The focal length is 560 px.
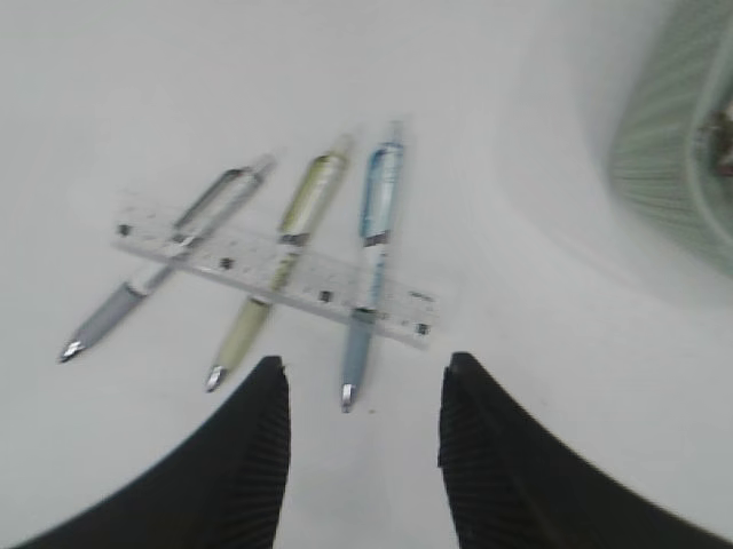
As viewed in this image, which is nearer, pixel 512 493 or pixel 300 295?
pixel 512 493

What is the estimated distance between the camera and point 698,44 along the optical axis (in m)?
0.212

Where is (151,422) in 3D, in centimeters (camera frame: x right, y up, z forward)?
(-11.3, -8.8, 29.5)

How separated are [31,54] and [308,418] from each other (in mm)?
226

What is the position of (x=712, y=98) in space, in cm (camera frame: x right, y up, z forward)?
(17.0, 7.7, 28.0)

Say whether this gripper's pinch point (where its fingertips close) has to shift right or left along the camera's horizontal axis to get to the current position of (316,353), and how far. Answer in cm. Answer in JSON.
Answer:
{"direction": "left", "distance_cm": 2.6}

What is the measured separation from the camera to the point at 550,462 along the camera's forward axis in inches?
3.05

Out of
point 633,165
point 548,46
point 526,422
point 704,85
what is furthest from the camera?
point 548,46

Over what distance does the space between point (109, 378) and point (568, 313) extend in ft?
0.784

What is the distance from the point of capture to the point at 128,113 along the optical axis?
0.910 feet

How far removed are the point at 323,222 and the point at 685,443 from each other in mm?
221

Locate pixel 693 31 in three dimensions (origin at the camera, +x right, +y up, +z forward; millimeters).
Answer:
(128, 88, 224)

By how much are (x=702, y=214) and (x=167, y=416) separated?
26.0cm

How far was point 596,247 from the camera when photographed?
28.8cm

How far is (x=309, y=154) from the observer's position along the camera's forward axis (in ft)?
0.920

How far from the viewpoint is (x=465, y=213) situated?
0.936 ft

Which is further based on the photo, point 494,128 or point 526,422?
point 494,128

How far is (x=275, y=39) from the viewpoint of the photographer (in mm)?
275

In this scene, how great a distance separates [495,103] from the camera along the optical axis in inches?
11.06

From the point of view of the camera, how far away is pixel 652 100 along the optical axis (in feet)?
0.802

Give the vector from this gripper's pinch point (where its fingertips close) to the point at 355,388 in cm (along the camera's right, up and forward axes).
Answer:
(-0.6, -4.3, 16.6)

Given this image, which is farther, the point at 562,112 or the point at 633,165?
the point at 562,112

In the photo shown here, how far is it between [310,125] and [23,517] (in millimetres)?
258

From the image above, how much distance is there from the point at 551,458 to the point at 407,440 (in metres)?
0.229

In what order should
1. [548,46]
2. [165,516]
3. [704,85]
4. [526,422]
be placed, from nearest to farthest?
[165,516] → [526,422] → [704,85] → [548,46]

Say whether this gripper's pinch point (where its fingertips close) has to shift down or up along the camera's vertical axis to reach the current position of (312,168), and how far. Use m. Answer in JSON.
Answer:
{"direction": "up", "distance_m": 0.067}

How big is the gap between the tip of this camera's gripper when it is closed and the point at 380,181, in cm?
16.7
